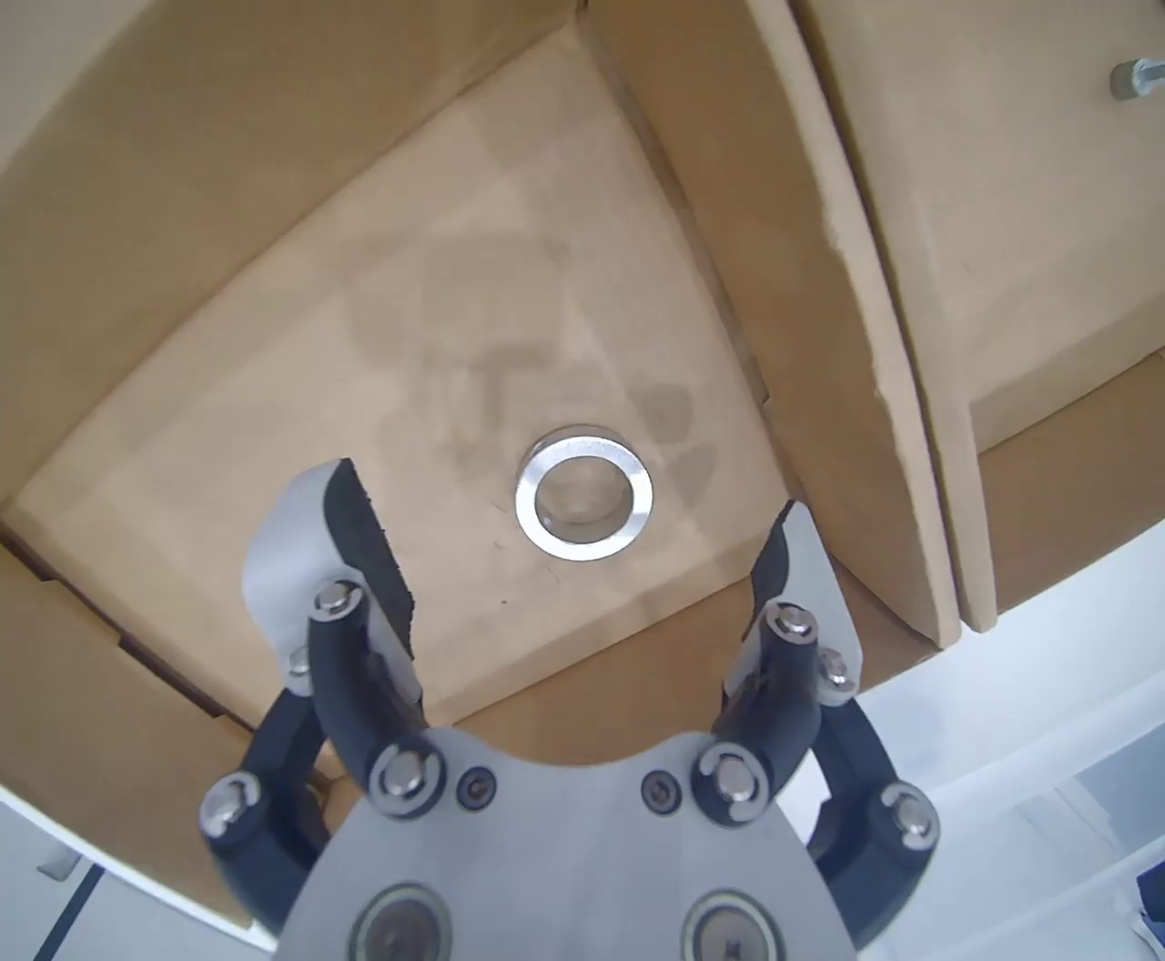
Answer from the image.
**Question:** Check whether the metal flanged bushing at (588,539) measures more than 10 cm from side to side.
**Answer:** No.

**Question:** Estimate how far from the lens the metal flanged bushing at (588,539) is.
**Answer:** 16.7 cm.

